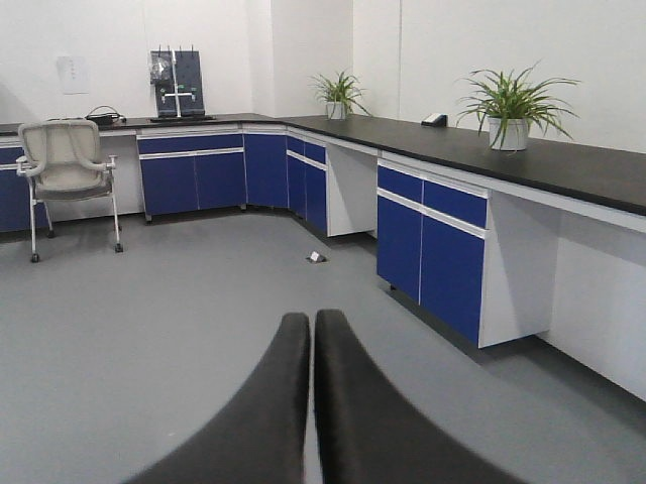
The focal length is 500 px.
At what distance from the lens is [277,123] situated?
3.638m

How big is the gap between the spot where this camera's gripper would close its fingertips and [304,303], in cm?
229.2

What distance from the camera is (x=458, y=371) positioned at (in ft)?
5.967

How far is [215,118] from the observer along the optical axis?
3936 mm

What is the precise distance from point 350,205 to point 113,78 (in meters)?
2.269

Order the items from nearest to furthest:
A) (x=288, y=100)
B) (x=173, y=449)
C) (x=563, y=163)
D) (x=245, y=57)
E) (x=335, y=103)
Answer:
(x=173, y=449), (x=563, y=163), (x=335, y=103), (x=288, y=100), (x=245, y=57)

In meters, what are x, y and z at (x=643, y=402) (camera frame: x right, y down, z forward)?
(1.070, 0.592, 1.616)

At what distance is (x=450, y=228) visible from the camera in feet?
6.181

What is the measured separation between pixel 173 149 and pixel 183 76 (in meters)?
0.858

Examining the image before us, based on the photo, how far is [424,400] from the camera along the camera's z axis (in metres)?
1.663

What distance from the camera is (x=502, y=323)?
6.052ft

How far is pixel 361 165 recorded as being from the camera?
3066 mm

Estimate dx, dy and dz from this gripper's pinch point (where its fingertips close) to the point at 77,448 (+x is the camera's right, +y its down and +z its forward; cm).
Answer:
(-70.1, 65.4, 137.9)

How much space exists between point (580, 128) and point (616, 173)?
657 mm

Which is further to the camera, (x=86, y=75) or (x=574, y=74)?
(x=86, y=75)

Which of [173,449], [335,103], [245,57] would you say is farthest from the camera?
[245,57]

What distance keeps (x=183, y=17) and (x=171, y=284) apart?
2.456m

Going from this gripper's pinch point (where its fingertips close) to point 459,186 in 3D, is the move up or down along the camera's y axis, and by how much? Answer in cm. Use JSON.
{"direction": "up", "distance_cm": 15.2}

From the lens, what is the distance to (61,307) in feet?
7.965

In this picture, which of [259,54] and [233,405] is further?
[259,54]

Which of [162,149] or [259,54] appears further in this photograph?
[259,54]

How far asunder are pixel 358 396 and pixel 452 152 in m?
2.029

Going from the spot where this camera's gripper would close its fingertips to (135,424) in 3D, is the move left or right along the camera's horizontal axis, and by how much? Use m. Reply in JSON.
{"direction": "left", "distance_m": 0.560}

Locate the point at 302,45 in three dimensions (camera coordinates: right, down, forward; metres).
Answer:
(-0.073, -1.330, 3.814)

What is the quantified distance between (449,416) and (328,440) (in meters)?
1.670

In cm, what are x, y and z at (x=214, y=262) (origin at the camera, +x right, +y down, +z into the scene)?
(-57.2, 25.2, 292.9)

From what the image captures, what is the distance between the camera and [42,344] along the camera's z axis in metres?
2.094
